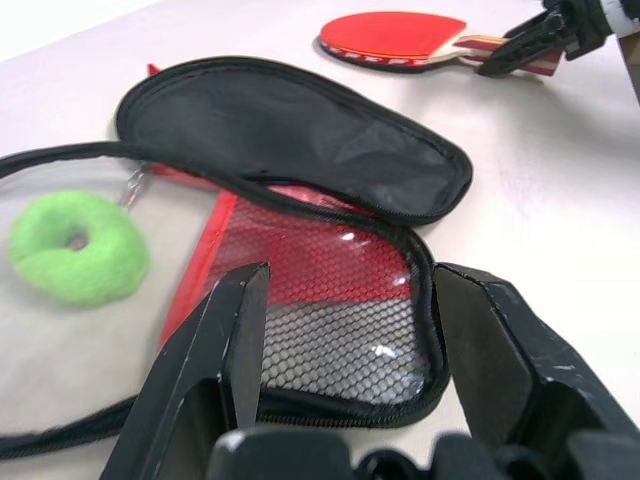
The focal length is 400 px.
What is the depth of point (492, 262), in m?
0.209
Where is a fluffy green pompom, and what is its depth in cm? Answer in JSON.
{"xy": [78, 250], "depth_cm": 17.6}
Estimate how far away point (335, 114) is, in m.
0.300
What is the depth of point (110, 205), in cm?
20.1
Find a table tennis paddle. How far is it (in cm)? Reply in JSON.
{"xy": [405, 42], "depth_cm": 40.0}
